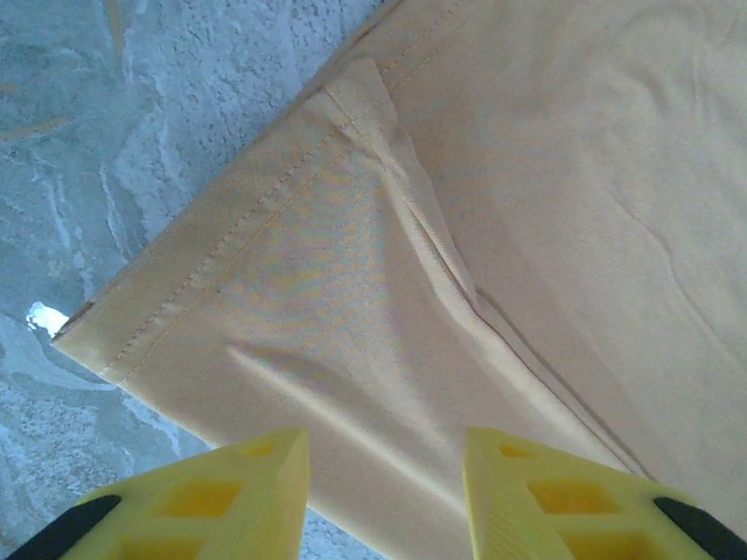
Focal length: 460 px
Should a centred tool travel away from or towards the left side of the frame to grab the small white label located at (44,317)? Towards.
If a plan requires the small white label located at (44,317) to be left of the gripper in the camera view, is that requirement met? Yes.
